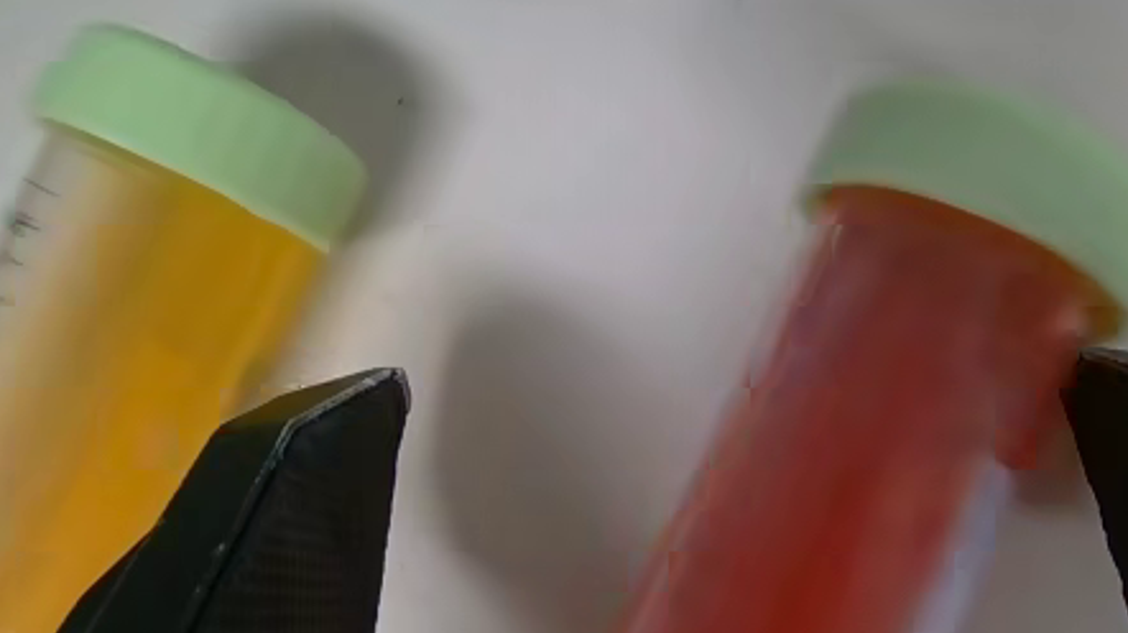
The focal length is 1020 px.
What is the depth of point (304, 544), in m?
0.076
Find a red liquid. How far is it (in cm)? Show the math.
Location: (914, 371)
Edges: (699, 475), (930, 589)
Apparent span = sqrt((930 - 699)^2 + (589 - 475)^2) = 258 px
True span ≈ 2.5 cm
Distance from the camera = focal length * true span / apparent span = 1020 * 2.5 / 258 = 9.9 cm
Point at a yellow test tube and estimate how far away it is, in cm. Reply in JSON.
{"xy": [185, 205], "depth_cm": 10.8}
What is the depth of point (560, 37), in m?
0.129
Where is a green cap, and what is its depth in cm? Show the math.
Location: (126, 90)
Edges: (183, 175), (232, 71)
Apparent span = sqrt((232 - 183)^2 + (175 - 71)^2) = 115 px
True span ≈ 1.2 cm
Distance from the camera = focal length * true span / apparent span = 1020 * 1.2 / 115 = 10.6 cm
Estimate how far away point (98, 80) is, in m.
0.106
